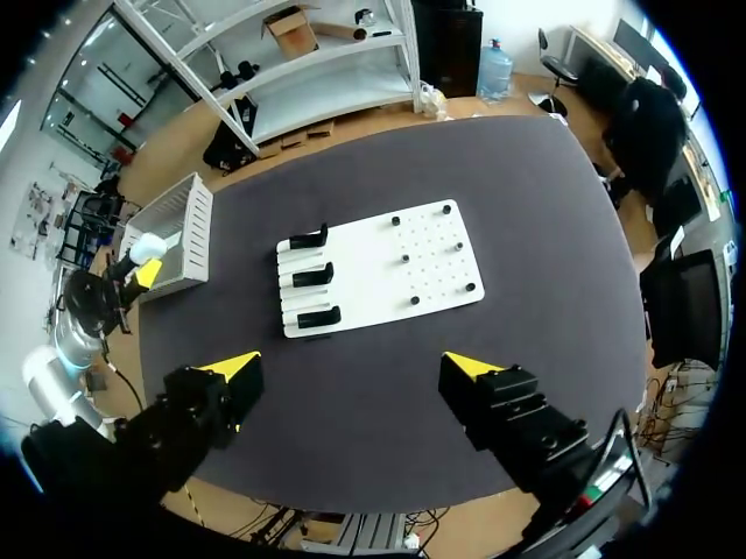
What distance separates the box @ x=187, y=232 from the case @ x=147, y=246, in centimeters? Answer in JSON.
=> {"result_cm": 17.6}
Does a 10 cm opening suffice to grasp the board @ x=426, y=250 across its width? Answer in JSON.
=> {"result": false}
